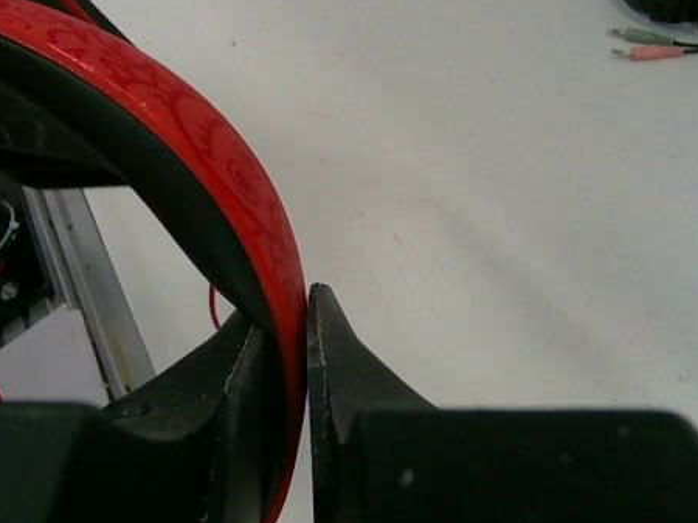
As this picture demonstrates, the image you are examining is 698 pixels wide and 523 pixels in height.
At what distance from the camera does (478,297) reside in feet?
1.358

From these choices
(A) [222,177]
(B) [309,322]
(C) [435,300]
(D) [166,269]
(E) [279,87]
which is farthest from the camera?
(E) [279,87]

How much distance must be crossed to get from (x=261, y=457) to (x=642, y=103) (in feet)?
1.390

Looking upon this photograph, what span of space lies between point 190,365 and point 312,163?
0.425 meters

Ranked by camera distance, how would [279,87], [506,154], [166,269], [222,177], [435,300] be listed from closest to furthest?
[222,177] → [435,300] → [506,154] → [166,269] → [279,87]

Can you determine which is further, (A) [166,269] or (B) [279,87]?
(B) [279,87]

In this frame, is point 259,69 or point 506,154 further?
point 259,69

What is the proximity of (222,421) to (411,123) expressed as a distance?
1.466 ft

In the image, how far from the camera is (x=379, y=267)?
44.7cm

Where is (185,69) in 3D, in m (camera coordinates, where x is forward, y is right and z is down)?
(0.621, -0.172, -0.202)

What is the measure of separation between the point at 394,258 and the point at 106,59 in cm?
35.5

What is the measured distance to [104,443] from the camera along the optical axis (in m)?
0.036

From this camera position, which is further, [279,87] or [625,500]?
[279,87]

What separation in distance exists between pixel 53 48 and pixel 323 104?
17.83 inches

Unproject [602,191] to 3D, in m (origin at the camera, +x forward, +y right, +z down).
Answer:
(0.418, 0.172, -0.048)

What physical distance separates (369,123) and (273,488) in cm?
42.0

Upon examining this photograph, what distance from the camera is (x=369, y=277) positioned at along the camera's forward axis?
1.464 feet

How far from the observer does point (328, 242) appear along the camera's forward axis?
47.0 cm

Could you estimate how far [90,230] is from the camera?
560 mm

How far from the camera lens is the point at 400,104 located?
507 mm

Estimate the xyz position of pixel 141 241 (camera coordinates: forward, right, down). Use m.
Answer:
(0.532, -0.185, -0.018)

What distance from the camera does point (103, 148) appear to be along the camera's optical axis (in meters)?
0.103

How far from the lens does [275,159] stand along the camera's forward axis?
525 mm
